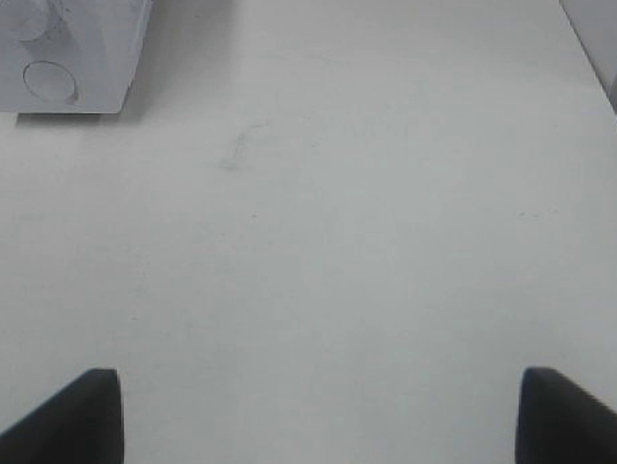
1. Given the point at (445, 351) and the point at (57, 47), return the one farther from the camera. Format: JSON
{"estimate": "point at (57, 47)"}
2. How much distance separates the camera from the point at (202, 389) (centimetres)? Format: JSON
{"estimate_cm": 38.9}
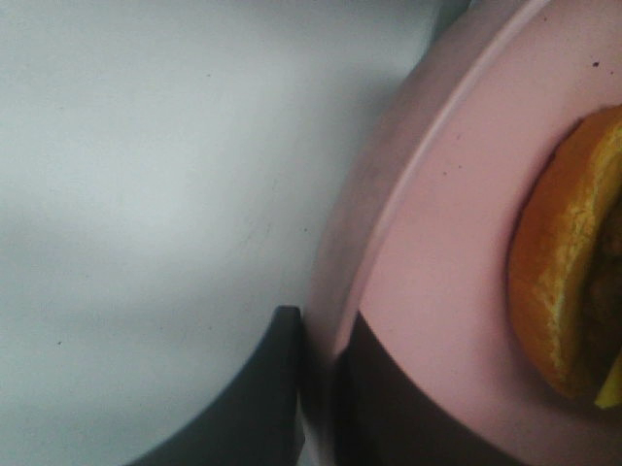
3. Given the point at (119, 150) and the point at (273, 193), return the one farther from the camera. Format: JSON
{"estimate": "point at (273, 193)"}
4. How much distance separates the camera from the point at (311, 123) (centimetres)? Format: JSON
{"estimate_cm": 22.0}
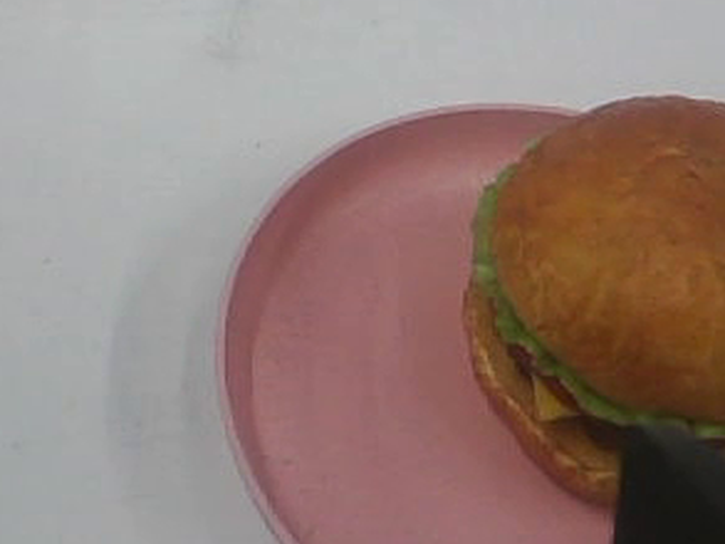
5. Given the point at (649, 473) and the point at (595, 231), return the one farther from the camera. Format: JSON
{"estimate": "point at (595, 231)"}
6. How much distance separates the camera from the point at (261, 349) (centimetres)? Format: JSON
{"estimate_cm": 41.0}
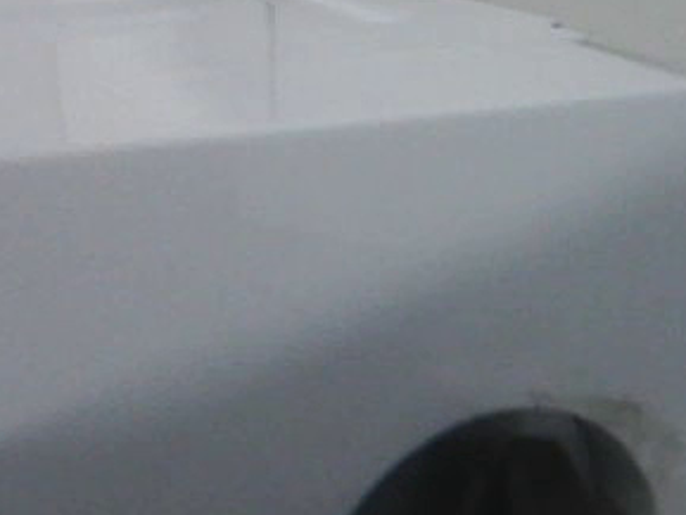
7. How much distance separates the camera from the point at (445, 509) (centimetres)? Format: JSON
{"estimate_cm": 10.1}
